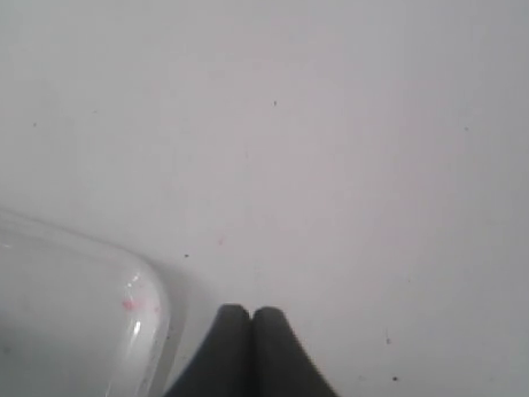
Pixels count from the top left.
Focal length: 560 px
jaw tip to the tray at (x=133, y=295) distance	16.1 centimetres.
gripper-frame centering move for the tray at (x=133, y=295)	5.4 centimetres to the left, 6.5 centimetres down.
